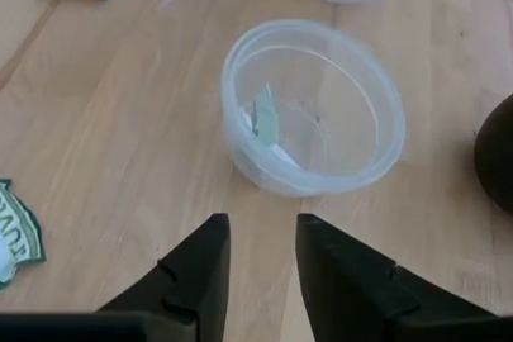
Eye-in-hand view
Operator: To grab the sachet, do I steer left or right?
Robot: Right, judging by the image.
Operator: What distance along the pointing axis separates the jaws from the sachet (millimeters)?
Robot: 113 millimeters.
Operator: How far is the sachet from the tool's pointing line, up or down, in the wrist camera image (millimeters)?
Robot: That's 3 millimeters up, gripper frame.
